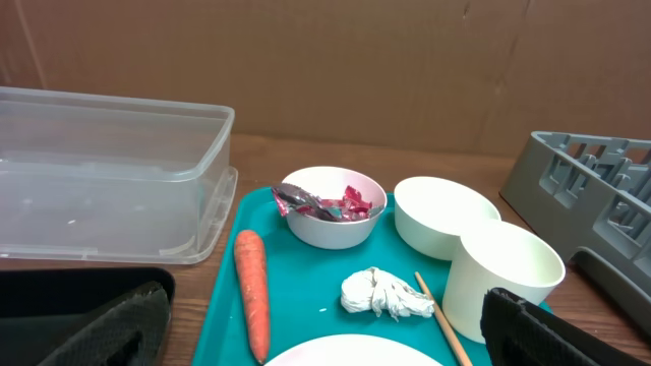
the wrapper near [342, 202] left-right relation to gripper ... right
the wrapper near [342, 202] approach depth from the fingertips ... 23.2 centimetres
